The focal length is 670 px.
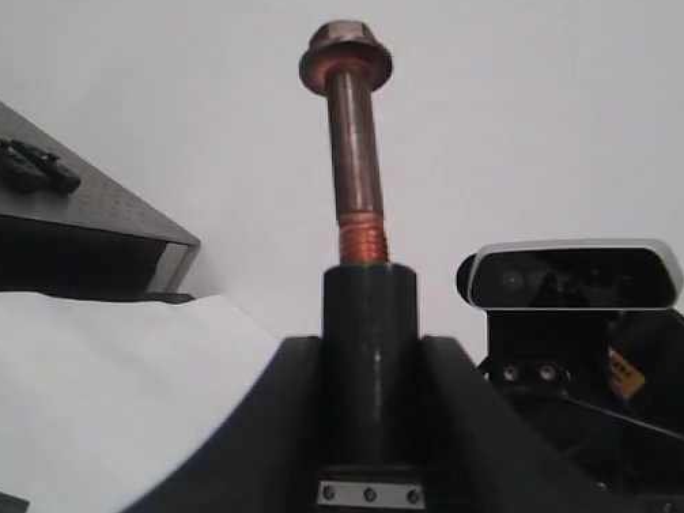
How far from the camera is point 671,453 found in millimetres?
179

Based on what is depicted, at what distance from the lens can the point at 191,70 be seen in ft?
3.028

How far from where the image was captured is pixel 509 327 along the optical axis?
215mm

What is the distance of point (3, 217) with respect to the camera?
63.4 cm

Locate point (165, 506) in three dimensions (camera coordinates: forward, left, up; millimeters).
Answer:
(71, 18, -25)

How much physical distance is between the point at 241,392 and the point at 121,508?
0.244 m

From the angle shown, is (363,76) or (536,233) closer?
(363,76)

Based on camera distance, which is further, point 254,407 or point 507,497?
point 254,407

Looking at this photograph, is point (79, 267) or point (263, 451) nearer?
point (263, 451)

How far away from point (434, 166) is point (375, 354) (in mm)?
681

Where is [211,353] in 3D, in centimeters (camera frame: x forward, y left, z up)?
(72.6, 13.8, -10.1)

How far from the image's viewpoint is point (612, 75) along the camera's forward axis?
68.9 cm

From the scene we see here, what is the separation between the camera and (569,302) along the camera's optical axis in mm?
203

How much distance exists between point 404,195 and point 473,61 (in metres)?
0.173

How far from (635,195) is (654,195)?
0.69 inches

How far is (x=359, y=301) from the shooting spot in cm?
11.1

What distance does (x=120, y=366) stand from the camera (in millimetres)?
593
